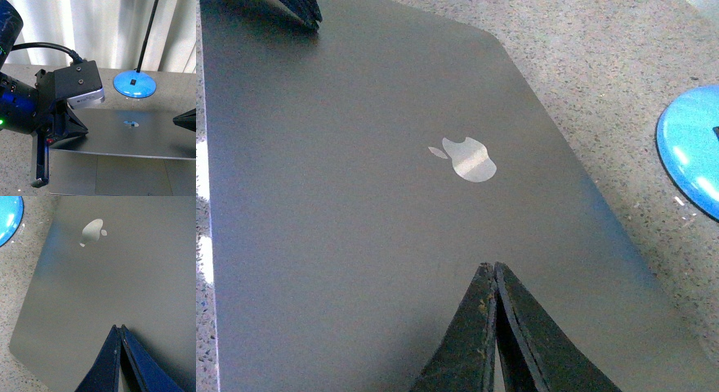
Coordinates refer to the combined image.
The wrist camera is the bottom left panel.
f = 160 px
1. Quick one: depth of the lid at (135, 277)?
Roughly 10.4 cm from the viewpoint.
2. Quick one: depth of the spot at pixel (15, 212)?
Roughly 26.2 cm from the viewpoint.
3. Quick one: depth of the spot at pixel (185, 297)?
Roughly 8.5 cm from the viewpoint.
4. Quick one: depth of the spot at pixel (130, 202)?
Roughly 11.5 cm from the viewpoint.
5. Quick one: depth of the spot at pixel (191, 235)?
Roughly 8.9 cm from the viewpoint.
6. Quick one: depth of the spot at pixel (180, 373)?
Roughly 7.9 cm from the viewpoint.
